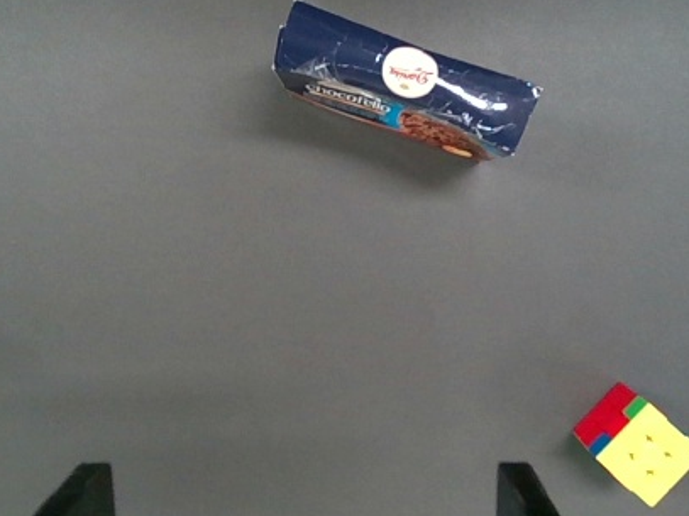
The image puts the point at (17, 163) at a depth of 510 millimeters.
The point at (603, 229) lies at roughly 508 millimeters from the camera.
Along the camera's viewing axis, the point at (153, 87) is 503 millimeters out.
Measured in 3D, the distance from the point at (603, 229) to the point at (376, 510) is 288 millimeters.
